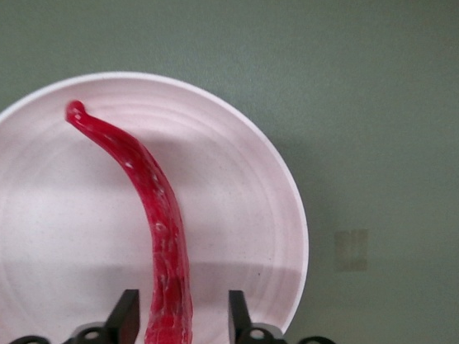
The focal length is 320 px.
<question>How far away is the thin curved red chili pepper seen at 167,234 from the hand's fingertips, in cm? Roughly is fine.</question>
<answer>about 4 centimeters</answer>
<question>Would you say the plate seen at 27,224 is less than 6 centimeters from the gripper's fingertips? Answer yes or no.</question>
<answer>no</answer>
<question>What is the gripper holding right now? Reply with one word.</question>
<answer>Nothing</answer>
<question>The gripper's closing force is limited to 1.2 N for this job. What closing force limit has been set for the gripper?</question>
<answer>1.2 N</answer>
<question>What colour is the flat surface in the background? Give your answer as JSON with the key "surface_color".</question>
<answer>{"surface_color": "grey-green"}</answer>
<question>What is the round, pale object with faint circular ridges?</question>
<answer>A plate</answer>
